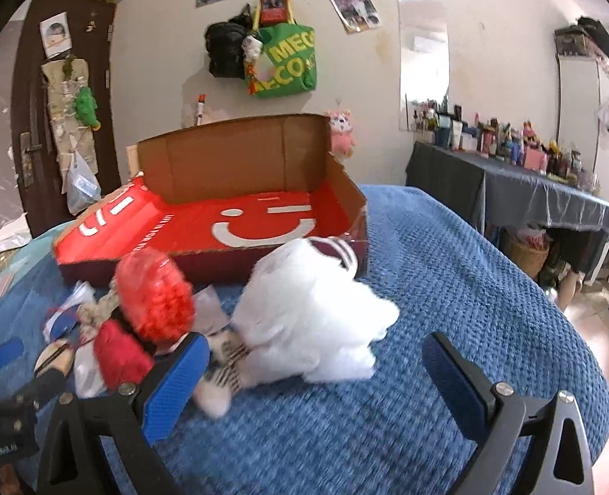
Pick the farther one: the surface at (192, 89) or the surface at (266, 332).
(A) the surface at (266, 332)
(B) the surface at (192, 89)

B

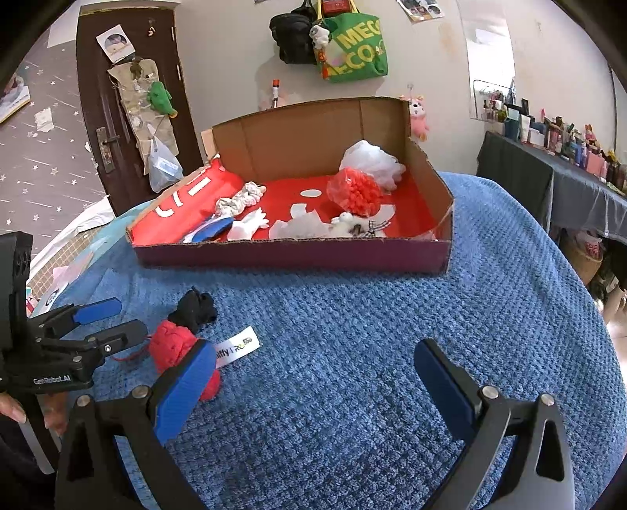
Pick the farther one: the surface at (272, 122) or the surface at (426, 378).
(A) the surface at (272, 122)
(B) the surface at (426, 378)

A

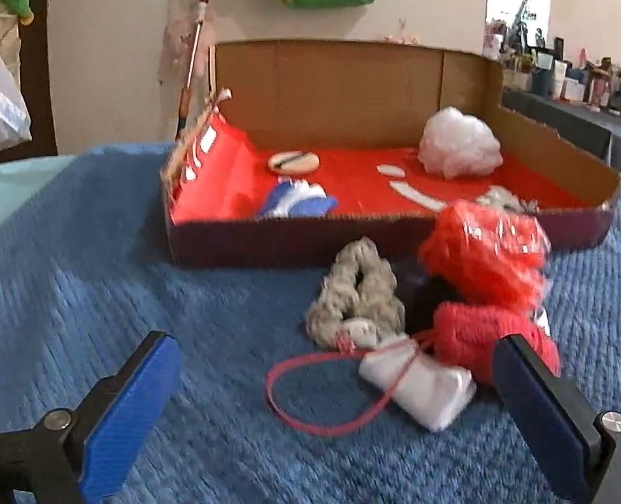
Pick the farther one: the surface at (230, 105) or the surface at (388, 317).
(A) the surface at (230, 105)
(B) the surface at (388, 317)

A

